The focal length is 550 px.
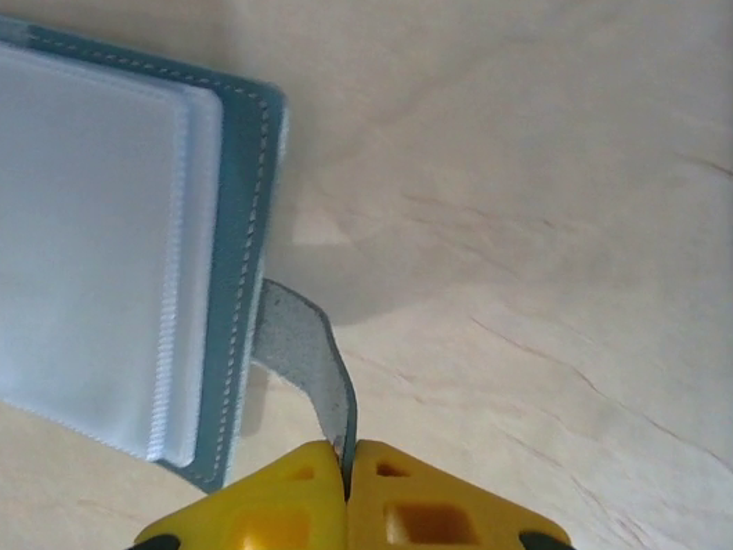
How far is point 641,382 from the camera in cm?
12.6

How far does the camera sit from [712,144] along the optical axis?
0.341ft

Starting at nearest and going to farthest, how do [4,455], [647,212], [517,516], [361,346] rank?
1. [517,516]
2. [647,212]
3. [361,346]
4. [4,455]

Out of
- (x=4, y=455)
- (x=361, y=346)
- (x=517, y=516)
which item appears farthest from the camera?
(x=4, y=455)

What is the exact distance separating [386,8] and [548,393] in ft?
0.302

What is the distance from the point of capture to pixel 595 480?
13.8 cm

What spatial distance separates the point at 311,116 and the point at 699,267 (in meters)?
0.085

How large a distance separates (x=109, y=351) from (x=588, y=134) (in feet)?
0.380

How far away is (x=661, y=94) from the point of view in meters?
0.102

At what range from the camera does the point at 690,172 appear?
10.7 cm

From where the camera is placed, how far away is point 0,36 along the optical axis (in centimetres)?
10.9

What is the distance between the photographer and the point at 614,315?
0.395 ft

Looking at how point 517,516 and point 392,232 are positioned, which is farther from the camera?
point 392,232

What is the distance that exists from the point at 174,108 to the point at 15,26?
0.043 meters

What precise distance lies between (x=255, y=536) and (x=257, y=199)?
0.063 m

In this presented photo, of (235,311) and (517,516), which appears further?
(235,311)

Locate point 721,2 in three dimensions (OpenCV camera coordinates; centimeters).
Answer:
(6.0, -4.7, 9.5)

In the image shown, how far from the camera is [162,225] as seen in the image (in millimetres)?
112

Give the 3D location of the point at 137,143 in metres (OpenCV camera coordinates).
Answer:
(-0.046, -0.027, 0.107)

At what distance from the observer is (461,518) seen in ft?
0.228

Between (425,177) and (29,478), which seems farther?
(29,478)

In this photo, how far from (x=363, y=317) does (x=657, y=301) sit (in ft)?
0.209

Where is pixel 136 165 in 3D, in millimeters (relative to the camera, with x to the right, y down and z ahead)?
(-47, -23, 109)
